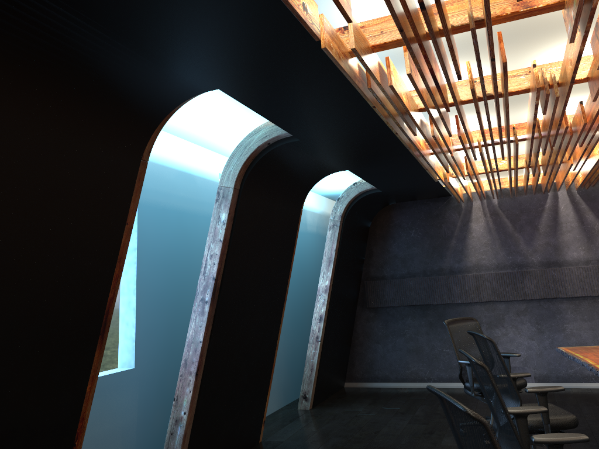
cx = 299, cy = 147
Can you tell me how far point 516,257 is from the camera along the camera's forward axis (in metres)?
8.30

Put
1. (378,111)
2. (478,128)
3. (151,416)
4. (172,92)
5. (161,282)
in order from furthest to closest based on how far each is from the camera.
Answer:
(478,128), (161,282), (151,416), (378,111), (172,92)

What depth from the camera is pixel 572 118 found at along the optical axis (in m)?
5.41

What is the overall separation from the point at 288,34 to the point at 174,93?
1.04 meters

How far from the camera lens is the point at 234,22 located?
2.67m

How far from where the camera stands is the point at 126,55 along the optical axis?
9.61 feet

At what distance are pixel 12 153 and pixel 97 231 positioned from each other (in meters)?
0.82

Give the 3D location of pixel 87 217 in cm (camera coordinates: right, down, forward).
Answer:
(-134, 44, 324)

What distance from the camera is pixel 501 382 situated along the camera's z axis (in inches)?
169

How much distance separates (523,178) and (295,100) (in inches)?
208

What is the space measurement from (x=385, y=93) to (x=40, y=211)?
7.34 ft

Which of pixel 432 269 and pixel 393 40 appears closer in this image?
pixel 393 40

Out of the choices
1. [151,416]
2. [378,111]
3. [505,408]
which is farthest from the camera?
[151,416]

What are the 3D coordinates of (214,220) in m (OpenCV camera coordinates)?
(-0.81, 0.70, 4.88)

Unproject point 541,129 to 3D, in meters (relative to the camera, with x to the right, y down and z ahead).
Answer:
(2.49, -0.19, 5.29)

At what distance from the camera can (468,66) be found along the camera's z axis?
11.5ft

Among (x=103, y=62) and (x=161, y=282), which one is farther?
(x=161, y=282)

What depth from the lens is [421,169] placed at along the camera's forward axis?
255 inches

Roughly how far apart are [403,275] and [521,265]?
1904mm

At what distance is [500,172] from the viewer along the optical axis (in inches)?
383

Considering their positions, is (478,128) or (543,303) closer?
(478,128)

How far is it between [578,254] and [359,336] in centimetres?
380

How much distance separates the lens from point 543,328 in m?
7.94
